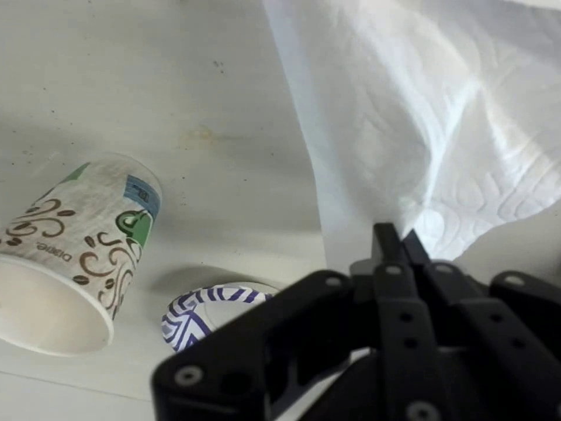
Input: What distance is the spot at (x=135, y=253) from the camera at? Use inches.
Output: 11.0in
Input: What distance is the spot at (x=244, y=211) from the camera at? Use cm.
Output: 32.6cm
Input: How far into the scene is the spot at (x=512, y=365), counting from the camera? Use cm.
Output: 7.7cm
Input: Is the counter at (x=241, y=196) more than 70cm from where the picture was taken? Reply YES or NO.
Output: NO
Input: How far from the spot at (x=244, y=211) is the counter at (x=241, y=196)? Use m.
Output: 0.015m
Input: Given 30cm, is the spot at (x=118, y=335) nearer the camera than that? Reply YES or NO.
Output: NO
